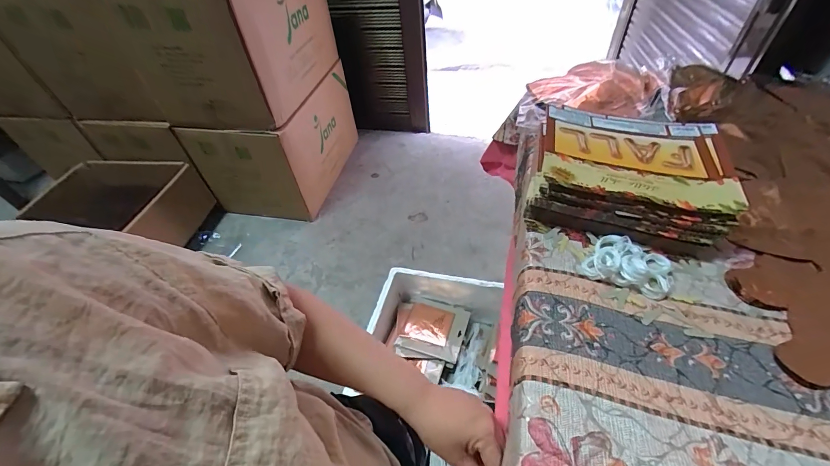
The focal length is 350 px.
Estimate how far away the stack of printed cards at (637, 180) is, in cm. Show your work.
Edge pixels: (539, 155), (748, 201)
Actual size: about 27.7 cm
Size in pixels = sqrt((748 - 539)^2 + (201 - 155)^2) = 214 px
Depth = focal length * actual size / size in pixels = 350 * 27.7 / 214 = 45.3 cm
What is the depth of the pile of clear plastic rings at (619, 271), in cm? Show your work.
Edge pixels: (587, 254), (673, 282)
Actual size: about 10.0 cm
Size in pixels = sqrt((673 - 587)^2 + (282 - 254)^2) = 90 px
Depth = focal length * actual size / size in pixels = 350 * 10.0 / 90 = 38.9 cm
